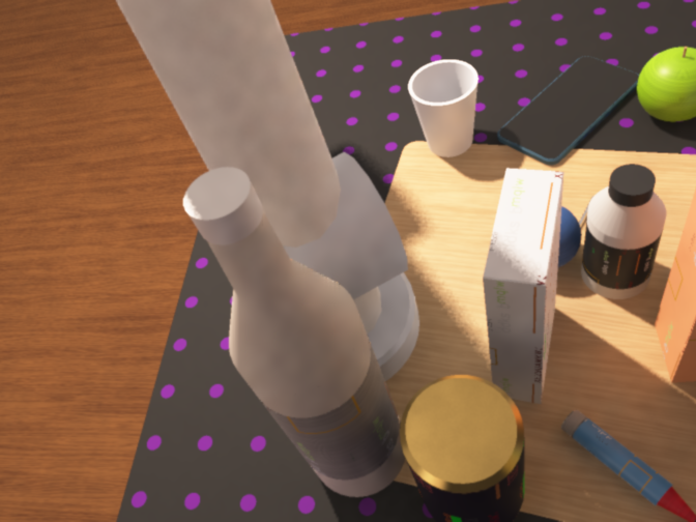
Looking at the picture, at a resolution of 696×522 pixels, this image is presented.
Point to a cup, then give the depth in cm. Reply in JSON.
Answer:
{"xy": [448, 117], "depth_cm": 62.3}

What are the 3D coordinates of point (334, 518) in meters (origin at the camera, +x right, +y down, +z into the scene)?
(-0.010, 0.192, 0.484)

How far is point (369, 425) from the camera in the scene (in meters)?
0.41

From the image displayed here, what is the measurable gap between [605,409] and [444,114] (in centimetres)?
30.0

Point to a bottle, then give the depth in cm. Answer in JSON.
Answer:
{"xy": [299, 343], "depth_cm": 33.0}

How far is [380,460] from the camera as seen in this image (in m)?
0.45

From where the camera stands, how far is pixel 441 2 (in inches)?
77.34

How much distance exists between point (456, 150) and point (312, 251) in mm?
290

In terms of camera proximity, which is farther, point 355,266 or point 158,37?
point 355,266

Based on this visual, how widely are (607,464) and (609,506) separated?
0.092ft

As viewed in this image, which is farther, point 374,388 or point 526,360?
point 526,360

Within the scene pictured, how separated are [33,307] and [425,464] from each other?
4.776 feet

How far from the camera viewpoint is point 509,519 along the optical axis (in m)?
0.44

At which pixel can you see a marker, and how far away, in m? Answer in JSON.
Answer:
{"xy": [627, 465], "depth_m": 0.445}

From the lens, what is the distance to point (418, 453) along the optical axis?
386 millimetres

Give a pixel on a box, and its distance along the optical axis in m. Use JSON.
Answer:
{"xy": [523, 281], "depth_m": 0.376}

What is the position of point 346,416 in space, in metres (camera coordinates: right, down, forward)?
(-0.001, 0.092, 0.384)

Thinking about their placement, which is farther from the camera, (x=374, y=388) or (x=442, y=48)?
(x=442, y=48)

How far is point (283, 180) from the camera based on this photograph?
0.40m

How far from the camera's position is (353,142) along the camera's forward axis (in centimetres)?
72.1

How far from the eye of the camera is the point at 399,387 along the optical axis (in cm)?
53.4
